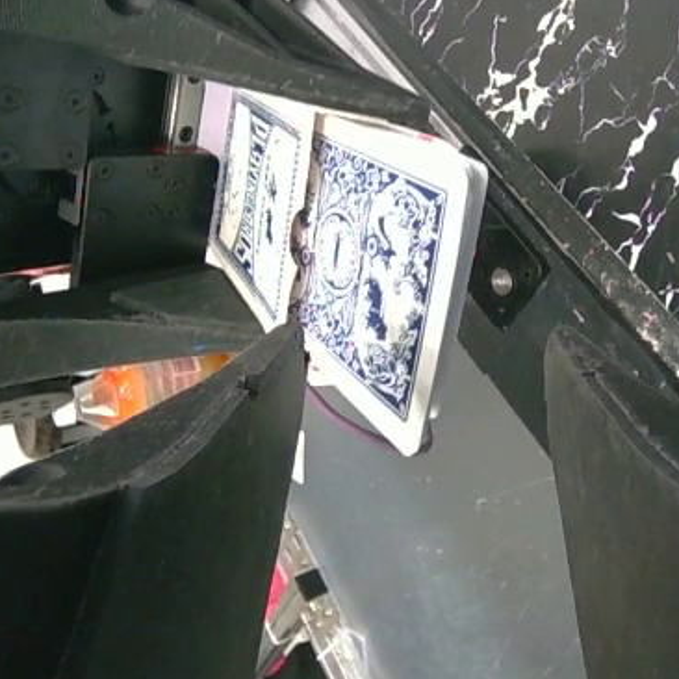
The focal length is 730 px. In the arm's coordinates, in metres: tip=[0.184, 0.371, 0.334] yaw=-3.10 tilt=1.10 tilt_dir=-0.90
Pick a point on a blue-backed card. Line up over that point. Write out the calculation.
Blue-backed card: at (394, 210)
Spot straight below the gripper: (431, 339)
Gap right in the picture: about -0.012 m
Gap up in the picture: about 0.027 m
Picture right, in the arm's axes = (cos(yaw), sin(yaw)) = (cos(-3.10), sin(-3.10)) = (-0.999, -0.042)
Picture up, in the arm's axes = (-sin(yaw), cos(yaw)) = (0.042, -0.999)
Move = gap right * picture right + gap up * picture up = -0.012 * (-0.999, -0.042) + 0.027 * (0.042, -0.999) = (0.013, -0.026) m
Goal = tip + move = (0.184, 0.371) + (0.013, -0.026) = (0.197, 0.345) m
Length of the move = sqrt(0.013^2 + (-0.026)^2) = 0.029 m
Lined up to begin with (within 0.02 m)? 0.029 >= 0.02, so no
